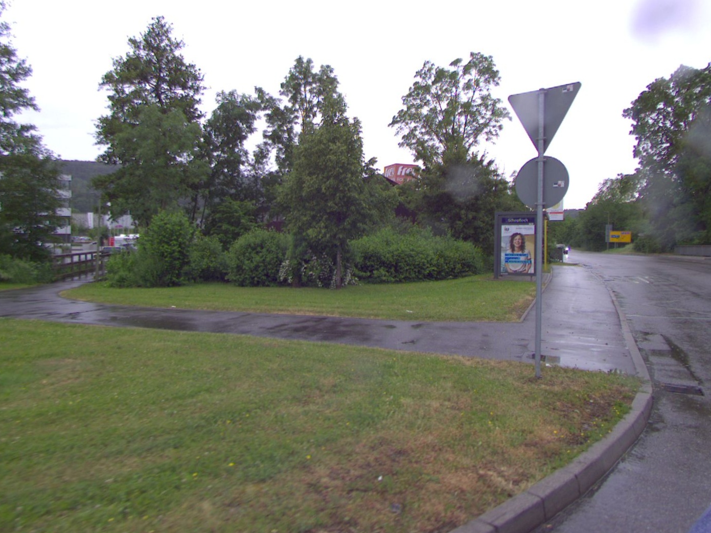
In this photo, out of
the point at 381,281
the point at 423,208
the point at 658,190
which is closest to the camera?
the point at 381,281

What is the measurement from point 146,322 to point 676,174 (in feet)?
224

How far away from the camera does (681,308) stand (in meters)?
13.3

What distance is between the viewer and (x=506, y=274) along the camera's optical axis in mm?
20819

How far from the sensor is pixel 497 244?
19.5m

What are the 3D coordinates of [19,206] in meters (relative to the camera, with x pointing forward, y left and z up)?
(28.46, 19.71, 3.40)

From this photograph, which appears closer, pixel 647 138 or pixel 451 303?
pixel 451 303

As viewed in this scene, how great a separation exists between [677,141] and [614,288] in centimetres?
4839

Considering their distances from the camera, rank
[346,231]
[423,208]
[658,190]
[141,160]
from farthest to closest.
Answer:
[658,190] > [423,208] > [141,160] > [346,231]

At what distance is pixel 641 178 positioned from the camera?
61294mm

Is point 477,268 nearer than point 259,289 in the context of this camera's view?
No

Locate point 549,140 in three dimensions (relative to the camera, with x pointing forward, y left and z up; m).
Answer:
(5.95, -2.22, 1.40)

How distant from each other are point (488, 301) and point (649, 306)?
418 centimetres

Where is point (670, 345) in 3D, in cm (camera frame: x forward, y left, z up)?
(890, -524, -126)

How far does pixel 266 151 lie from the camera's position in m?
36.8

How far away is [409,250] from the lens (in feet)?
71.9

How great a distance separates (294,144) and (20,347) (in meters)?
12.3

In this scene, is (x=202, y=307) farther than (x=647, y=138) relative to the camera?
No

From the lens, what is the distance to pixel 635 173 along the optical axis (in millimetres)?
61693

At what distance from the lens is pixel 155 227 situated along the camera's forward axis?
1966 centimetres

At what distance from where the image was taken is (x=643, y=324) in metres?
11.1

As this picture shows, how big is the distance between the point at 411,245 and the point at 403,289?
15.5ft

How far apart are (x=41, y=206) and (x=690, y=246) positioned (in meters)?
57.8
